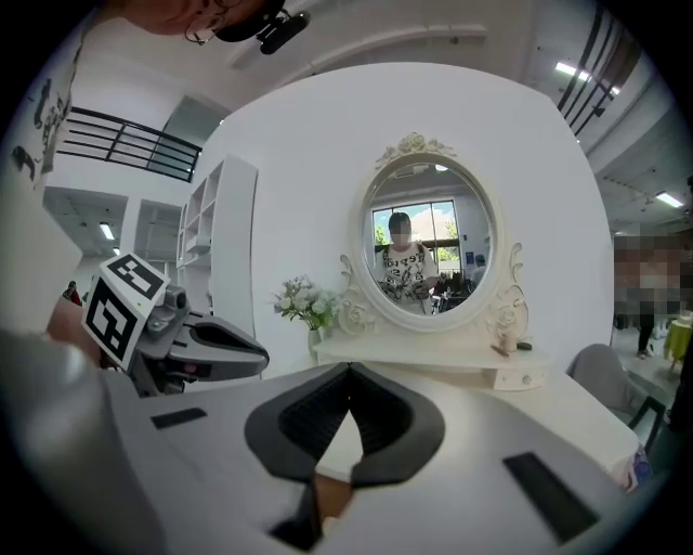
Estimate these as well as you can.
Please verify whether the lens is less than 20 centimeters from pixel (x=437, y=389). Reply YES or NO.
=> NO
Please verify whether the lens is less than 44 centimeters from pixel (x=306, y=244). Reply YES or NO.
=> NO
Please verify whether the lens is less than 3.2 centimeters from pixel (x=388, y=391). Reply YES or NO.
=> NO
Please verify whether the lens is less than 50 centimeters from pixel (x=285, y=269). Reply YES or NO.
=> NO
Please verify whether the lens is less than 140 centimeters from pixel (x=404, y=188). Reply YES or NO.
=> YES
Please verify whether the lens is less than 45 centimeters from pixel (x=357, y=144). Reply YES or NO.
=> NO
